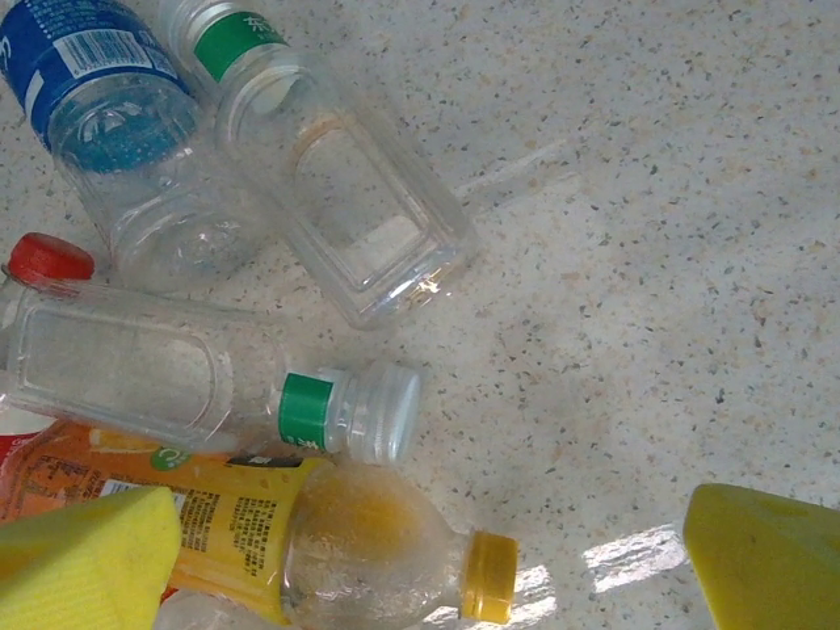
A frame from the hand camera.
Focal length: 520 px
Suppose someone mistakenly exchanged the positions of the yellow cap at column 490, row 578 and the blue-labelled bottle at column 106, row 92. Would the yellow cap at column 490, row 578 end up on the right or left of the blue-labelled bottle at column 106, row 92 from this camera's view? left
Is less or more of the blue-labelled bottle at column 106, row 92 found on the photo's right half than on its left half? less
